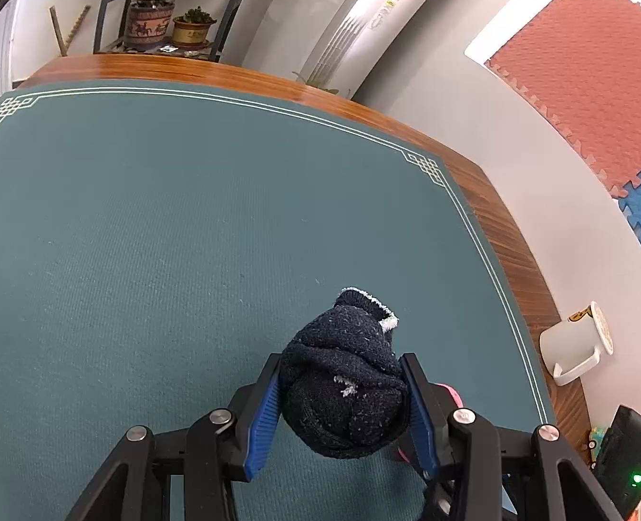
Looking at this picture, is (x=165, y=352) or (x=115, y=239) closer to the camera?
(x=165, y=352)

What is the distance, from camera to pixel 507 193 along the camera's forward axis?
57.4cm

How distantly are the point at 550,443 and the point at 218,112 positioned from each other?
377 millimetres

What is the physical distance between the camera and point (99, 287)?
0.146 metres

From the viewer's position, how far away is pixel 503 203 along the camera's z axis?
1.870 feet

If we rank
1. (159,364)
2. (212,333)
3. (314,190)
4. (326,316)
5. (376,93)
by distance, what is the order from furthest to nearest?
(376,93) → (314,190) → (212,333) → (159,364) → (326,316)

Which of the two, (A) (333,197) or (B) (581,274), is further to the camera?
(B) (581,274)

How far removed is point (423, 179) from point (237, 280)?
33.0 centimetres

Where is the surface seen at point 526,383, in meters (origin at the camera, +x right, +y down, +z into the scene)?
(0.245, 0.143, 0.264)

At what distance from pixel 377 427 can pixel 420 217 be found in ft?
0.976

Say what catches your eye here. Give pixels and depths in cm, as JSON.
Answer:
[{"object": "green mat", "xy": [148, 234], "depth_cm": 18.1}, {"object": "rolled dark sock", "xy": [343, 378], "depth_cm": 9.5}]

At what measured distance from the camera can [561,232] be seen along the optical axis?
0.443 m

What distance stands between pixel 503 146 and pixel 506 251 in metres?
0.342

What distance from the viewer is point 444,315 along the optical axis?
0.859 feet

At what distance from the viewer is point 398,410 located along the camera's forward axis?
89 millimetres

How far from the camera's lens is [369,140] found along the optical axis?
406 mm

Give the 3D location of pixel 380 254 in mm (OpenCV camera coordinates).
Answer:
(56, -6, 271)

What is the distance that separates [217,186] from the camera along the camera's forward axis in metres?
0.232
